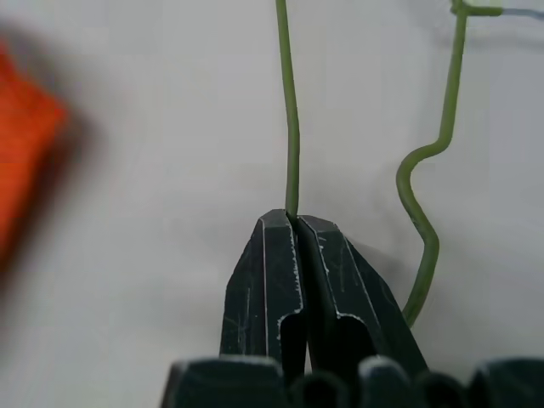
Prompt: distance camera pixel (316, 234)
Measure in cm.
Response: 7.4

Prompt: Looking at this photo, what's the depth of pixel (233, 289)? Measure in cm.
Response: 6.6

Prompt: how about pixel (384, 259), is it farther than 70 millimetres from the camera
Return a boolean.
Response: true

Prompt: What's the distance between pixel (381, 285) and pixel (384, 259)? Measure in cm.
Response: 4.6

